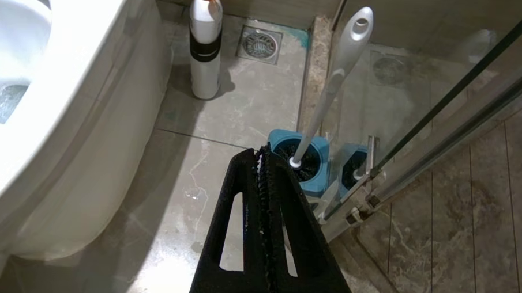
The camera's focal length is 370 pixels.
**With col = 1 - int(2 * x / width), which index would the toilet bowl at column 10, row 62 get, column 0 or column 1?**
Column 1

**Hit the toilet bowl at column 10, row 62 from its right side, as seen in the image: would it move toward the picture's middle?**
No

